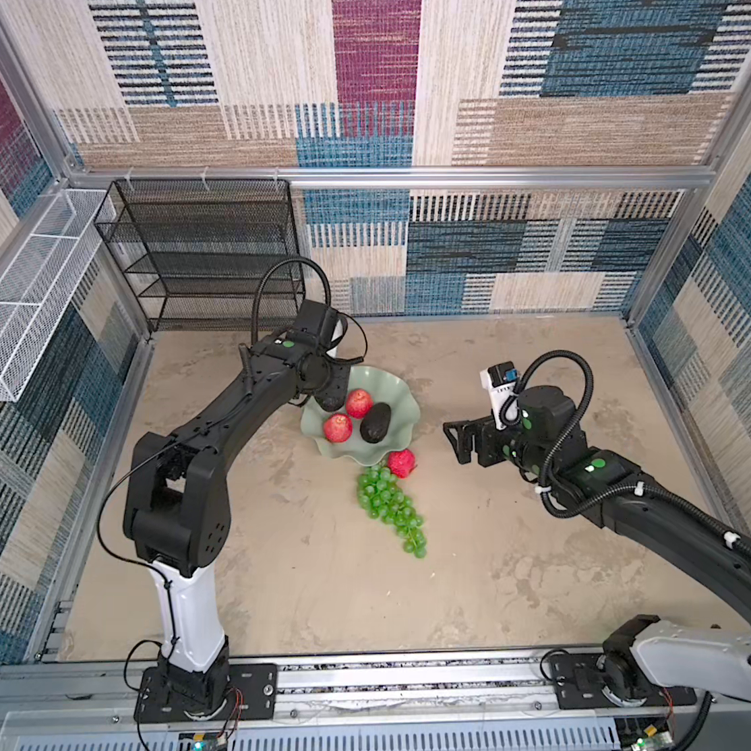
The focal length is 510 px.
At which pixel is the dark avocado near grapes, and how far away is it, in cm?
(374, 425), 98.9 cm
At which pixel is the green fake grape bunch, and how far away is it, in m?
(379, 492), 0.903 m
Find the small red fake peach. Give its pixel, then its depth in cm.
(402, 463), 93.7 cm
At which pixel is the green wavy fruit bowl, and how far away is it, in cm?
(383, 387), 104.7 cm
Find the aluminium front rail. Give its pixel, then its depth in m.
(29, 708), 0.744 m
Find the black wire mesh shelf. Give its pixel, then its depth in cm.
(197, 253), 112.6 cm
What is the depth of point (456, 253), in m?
1.139
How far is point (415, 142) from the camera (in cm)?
93.7
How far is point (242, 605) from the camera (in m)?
0.834
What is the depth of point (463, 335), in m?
1.212
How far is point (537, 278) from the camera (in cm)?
119.9
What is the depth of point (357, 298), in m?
1.234
